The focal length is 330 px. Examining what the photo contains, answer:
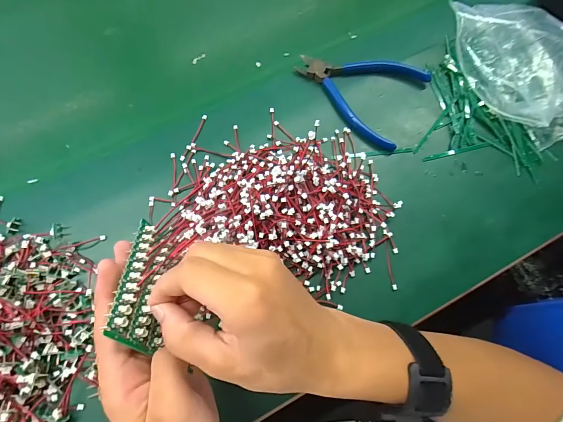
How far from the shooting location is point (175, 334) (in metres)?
0.189

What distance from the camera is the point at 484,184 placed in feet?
1.171

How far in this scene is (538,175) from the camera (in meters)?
0.356

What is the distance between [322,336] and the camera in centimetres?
19.7

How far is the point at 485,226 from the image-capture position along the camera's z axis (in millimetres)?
342

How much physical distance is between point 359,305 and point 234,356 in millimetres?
162

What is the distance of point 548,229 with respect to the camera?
1.088 ft

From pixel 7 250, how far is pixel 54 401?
0.141 m

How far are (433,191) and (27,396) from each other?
0.415 meters

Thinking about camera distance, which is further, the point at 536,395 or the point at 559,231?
the point at 559,231

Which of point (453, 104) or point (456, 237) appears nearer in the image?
point (456, 237)

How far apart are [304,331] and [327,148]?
21.8cm

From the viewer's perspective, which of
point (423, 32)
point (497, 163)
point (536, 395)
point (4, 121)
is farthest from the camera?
point (4, 121)

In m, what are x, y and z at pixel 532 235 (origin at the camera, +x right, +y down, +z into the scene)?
(0.249, 0.025, 0.331)

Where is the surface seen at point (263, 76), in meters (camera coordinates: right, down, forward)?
(-0.020, -0.157, 0.390)

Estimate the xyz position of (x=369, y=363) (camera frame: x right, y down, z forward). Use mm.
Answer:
(55, 95, 208)

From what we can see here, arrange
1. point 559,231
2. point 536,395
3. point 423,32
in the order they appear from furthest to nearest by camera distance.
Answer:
point 423,32 → point 559,231 → point 536,395

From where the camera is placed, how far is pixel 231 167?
330 millimetres

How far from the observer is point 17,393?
0.892 feet

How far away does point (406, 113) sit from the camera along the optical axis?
376mm

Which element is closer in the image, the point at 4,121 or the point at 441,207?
the point at 441,207

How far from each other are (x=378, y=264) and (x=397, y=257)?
19 millimetres
